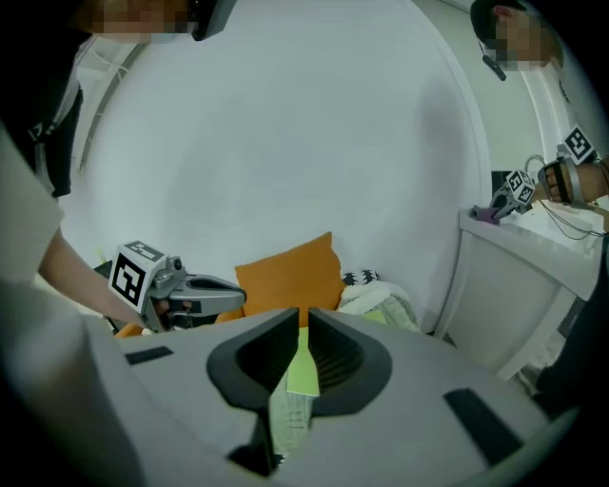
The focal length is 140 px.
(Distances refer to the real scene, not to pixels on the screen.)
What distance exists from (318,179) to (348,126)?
19.1cm

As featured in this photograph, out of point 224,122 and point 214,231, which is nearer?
point 224,122

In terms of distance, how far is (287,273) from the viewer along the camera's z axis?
438 millimetres

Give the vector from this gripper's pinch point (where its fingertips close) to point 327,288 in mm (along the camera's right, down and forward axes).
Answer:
(78, 96, 297)

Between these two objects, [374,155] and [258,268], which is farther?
[258,268]

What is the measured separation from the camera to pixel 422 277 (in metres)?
0.489

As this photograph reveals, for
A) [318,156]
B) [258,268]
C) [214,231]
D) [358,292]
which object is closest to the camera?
[358,292]

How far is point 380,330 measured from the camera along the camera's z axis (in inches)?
2.84

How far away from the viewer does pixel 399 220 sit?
43.6 cm

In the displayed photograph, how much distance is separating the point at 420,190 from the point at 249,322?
567mm

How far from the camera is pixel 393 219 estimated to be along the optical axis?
1.437 ft

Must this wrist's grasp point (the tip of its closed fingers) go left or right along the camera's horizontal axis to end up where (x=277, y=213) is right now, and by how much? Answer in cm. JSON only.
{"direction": "left", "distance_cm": 8.3}

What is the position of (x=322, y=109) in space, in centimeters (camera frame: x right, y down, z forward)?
(5.7, -39.4, 35.3)

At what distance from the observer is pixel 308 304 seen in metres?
0.395

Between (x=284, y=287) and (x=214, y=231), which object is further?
(x=214, y=231)

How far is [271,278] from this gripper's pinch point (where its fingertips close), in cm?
36.3

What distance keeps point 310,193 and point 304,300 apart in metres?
0.329

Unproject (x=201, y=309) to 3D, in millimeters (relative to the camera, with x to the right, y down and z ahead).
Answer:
(-135, 95, 154)

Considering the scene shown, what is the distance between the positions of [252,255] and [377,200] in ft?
1.638

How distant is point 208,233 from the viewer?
0.557m

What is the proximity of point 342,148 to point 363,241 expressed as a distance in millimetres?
310

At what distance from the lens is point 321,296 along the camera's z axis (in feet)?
1.307

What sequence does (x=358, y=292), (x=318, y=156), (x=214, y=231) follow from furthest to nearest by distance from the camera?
(x=214, y=231)
(x=318, y=156)
(x=358, y=292)

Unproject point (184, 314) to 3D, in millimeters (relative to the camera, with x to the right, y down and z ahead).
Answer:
(-159, 102, 145)

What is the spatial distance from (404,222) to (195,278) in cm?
58.9

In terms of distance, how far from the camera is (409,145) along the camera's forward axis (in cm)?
34.9

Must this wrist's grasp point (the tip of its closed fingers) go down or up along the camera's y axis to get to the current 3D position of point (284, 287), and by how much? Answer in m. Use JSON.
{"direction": "down", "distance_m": 0.100}
